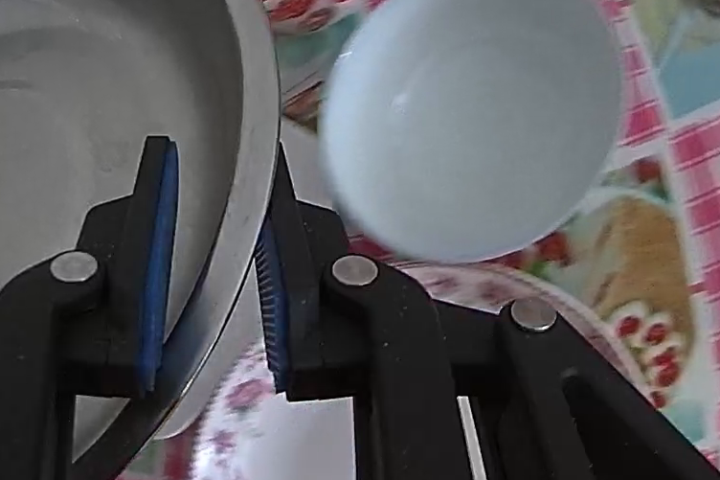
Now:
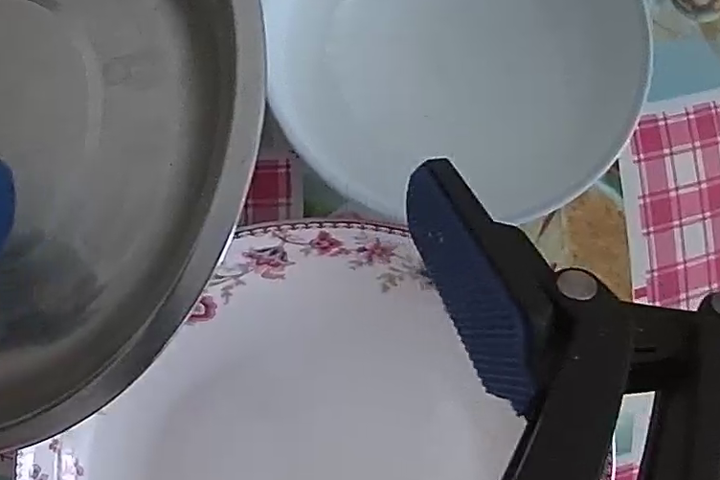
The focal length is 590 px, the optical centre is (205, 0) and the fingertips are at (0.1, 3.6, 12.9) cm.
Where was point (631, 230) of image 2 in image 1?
[682, 232]
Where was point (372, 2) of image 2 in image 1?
[424, 96]
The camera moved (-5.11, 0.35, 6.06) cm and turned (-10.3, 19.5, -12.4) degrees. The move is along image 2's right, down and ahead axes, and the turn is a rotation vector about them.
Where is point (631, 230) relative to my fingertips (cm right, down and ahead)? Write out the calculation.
In image 1: (682, 232)
Lens distortion: large, but it mostly cancels out here
Without the rotation = (682, 232) rotated by (10.3, -19.5, 12.4) degrees = (364, 146)
Parallax in x = 364 - 631 = -267 px
Pixels from centre = 364 - 205 = 159 px
Depth = (focal length * move right - pixels from centre * move ahead) / parallax = (590 * (-5.11) - 159 * 6.06) / (-267) = (-3014.9 - 963.54) / (-267) = -3978.44 / (-267) = 14.9 cm
Right of the camera: about 14.4 cm
Down from the camera: about 7.8 cm
Offset = (right, down, depth) - fingertips = (14.4, 7.8, 14.9) - (0.1, 3.6, 12.9) = (14.3, 4.2, 2.0) cm
Is that point where the fingertips would close? no
